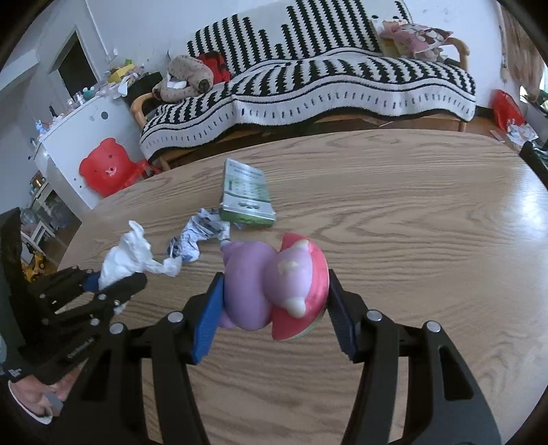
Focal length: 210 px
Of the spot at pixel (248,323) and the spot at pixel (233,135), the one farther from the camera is the spot at pixel (233,135).
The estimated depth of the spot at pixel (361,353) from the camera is six centimetres.
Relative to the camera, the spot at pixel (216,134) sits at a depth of eighty-two centimetres.
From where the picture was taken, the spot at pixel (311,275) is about ten centimetres away.
